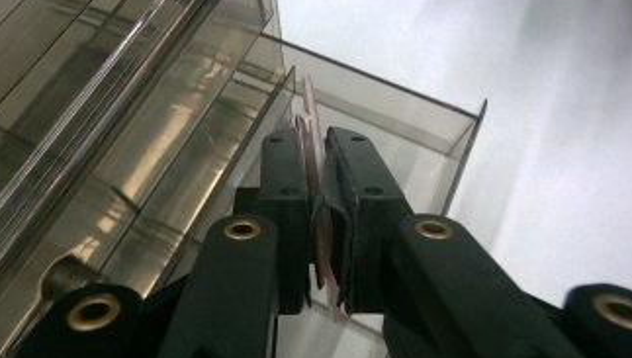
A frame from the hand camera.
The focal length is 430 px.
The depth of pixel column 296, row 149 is 10.7 cm.
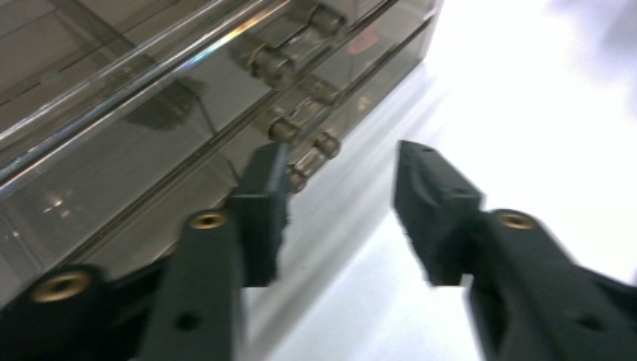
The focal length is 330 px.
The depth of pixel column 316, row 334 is 13.8 cm.
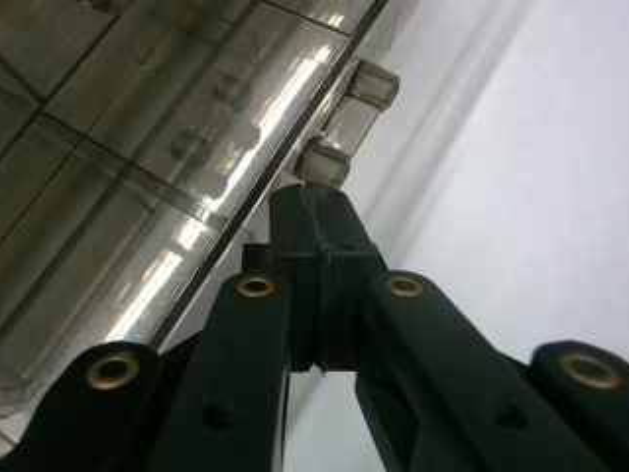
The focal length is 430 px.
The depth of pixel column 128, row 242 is 14.6 cm.
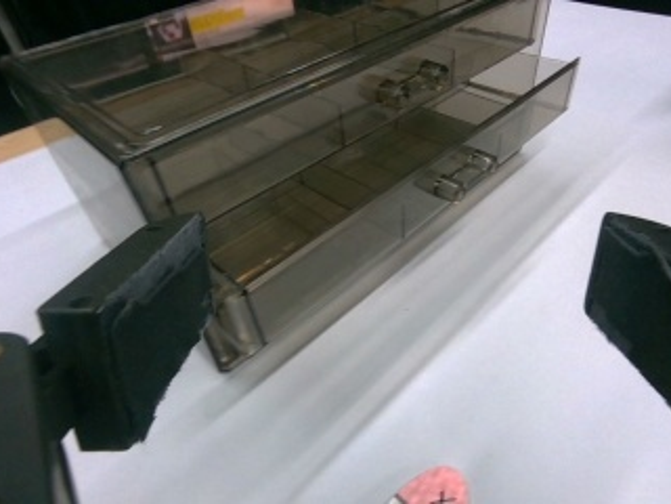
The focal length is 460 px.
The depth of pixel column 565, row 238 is 23.1 cm.
